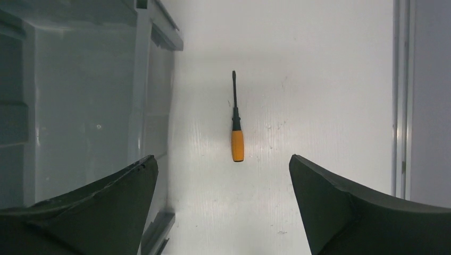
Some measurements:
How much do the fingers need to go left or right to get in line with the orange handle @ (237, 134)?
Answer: right 21 mm
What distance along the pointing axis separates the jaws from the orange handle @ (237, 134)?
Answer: 167 mm
